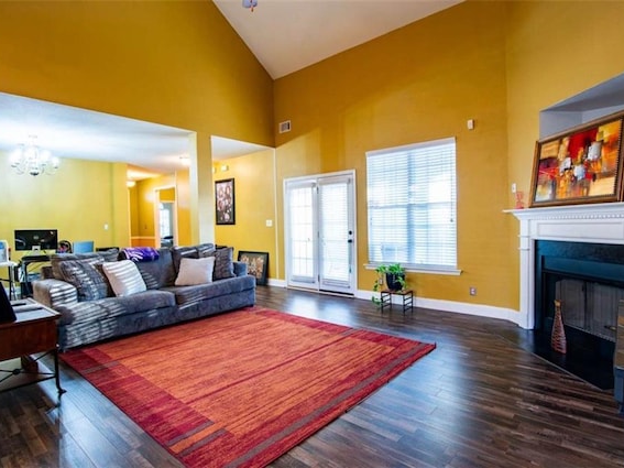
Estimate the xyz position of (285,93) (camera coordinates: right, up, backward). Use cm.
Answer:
(-49, 264, -674)

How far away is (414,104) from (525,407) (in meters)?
4.00

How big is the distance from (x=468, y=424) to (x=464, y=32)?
452cm

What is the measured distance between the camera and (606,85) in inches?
120

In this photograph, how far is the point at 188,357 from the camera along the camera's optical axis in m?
3.39

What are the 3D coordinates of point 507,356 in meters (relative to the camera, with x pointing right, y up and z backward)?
(1.79, -1.11, -3.24)

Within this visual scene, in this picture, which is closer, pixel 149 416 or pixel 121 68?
pixel 149 416

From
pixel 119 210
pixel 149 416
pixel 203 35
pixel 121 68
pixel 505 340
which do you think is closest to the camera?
pixel 149 416

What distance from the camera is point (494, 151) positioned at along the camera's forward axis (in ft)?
14.4

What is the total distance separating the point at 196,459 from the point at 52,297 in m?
2.70

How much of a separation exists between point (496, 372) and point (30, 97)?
552cm

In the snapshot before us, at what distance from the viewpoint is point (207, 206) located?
19.7ft

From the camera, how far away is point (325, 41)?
5.77 metres

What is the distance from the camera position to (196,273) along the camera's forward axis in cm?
493

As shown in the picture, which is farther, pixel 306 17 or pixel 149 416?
pixel 306 17

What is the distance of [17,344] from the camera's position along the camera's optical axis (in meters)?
2.52

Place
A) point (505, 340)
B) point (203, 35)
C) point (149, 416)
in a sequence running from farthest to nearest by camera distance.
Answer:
point (203, 35) → point (505, 340) → point (149, 416)

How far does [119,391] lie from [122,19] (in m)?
4.66

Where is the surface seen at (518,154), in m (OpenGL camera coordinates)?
(2.40, 0.92, -4.12)

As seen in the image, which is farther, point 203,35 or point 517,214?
point 203,35

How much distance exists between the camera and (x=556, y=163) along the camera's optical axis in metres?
3.54

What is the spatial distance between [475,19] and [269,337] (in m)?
4.58

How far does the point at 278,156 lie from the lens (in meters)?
6.90
